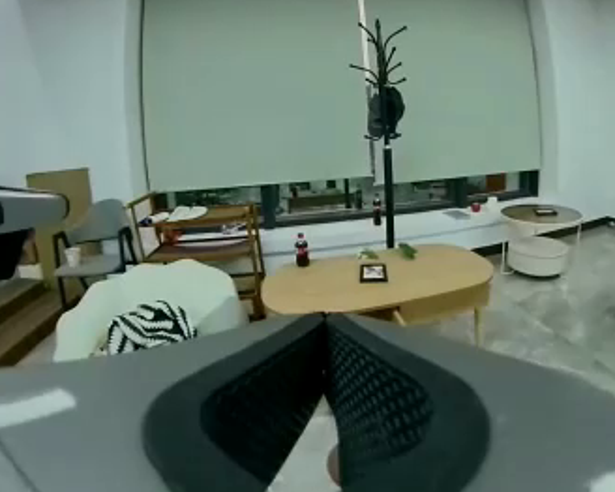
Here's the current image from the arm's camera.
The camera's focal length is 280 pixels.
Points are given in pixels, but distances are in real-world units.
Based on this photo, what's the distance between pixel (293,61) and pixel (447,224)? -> approximately 5.4 ft
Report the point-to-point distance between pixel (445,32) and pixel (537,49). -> approximately 3.2 ft
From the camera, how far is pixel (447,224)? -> approximately 6.5 ft
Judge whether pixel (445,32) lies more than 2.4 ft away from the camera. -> yes
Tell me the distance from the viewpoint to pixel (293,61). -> approximately 5.6 ft
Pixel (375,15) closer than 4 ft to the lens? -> no
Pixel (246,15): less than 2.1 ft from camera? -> no
